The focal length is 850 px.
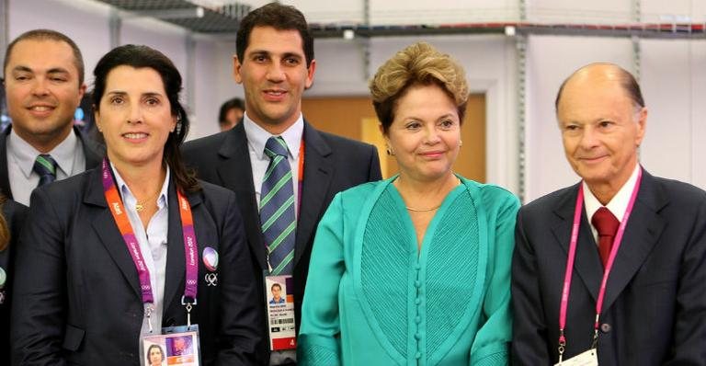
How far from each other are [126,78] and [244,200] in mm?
614

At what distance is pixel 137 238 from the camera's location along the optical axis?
252 cm

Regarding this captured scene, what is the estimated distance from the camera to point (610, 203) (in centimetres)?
238

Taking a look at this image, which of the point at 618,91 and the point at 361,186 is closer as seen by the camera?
the point at 618,91

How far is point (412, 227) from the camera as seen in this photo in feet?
8.49

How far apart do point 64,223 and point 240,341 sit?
24.8 inches

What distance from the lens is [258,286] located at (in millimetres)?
2871

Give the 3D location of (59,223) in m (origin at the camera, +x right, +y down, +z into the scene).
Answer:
(-0.85, 0.12, 2.47)

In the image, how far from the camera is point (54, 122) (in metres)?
3.13

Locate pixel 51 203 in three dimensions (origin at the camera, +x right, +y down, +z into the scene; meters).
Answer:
(-0.88, 0.06, 2.48)

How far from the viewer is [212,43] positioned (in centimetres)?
770

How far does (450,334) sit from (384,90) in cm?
75

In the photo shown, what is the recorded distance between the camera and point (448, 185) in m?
2.65

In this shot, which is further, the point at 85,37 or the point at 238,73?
the point at 85,37

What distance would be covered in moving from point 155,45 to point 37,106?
11.8 ft

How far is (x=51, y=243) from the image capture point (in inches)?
96.5

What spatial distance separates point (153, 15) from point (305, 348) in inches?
162

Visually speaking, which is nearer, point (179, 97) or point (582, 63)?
point (179, 97)

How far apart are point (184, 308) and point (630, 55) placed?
17.4ft

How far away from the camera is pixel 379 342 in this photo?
2.47 metres

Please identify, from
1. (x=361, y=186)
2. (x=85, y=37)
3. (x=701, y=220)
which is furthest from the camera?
(x=85, y=37)

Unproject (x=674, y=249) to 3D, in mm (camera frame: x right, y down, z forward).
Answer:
(853, 177, 2264)

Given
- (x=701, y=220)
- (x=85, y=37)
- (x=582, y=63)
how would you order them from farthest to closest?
(x=582, y=63)
(x=85, y=37)
(x=701, y=220)
